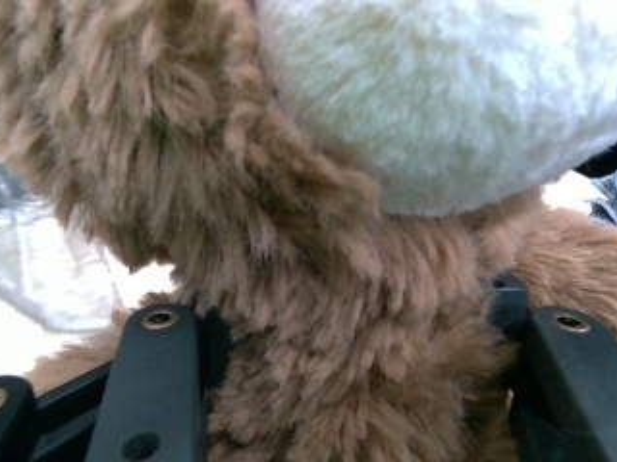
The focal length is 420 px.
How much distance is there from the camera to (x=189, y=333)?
0.224ft

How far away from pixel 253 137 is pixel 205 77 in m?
0.011

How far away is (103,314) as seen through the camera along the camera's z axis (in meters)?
0.296

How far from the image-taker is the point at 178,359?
0.207 ft

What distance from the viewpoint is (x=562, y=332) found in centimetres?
6.9

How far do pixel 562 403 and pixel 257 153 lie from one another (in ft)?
0.181

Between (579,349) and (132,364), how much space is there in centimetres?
6.9

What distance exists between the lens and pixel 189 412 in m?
0.054

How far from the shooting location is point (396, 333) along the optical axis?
69 mm

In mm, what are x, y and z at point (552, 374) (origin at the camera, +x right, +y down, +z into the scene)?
(36, 21, 63)

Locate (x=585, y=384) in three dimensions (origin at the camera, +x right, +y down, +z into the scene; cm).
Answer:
(3.9, 2.1, 5.9)

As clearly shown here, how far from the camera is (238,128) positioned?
58 millimetres

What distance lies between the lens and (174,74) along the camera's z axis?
0.189ft

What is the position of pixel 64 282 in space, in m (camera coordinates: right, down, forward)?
(-0.186, 0.039, 0.315)

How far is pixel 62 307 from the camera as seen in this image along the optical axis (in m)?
0.298
